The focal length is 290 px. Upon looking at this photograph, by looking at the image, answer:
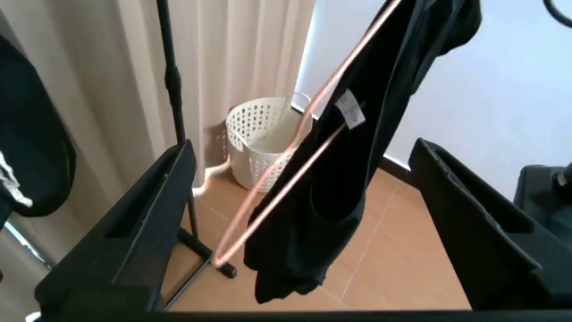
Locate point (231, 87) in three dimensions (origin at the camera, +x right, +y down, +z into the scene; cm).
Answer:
(-22.1, -30.5, 121.8)

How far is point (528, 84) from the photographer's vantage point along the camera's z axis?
1.073 metres

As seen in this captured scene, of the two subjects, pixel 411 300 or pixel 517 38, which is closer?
pixel 517 38

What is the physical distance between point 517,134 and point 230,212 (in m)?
1.262

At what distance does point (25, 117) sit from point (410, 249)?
1425 mm

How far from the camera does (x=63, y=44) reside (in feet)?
2.083

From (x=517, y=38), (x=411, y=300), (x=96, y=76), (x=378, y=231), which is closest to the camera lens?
(x=96, y=76)

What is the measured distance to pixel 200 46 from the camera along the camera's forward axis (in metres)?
0.934

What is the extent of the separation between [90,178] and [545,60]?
1514mm

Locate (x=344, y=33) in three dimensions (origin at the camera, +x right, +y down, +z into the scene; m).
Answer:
(0.286, -0.600, 1.380)

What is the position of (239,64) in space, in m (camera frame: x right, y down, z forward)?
(-0.180, -0.383, 1.172)

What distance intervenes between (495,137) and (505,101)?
16.4cm

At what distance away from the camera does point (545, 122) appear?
1108 mm

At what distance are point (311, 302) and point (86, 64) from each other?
1068 millimetres

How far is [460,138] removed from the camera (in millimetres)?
1327

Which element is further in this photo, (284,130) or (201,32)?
(284,130)

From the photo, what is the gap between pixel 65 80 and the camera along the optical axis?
65.9 cm

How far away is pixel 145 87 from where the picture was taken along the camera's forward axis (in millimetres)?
842

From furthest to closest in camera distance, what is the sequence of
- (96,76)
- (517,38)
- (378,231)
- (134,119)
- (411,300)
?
(378,231), (411,300), (517,38), (134,119), (96,76)

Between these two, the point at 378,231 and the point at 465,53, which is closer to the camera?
the point at 465,53

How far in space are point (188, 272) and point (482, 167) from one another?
1.369 metres

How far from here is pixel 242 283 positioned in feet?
3.712

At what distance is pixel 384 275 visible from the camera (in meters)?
1.246
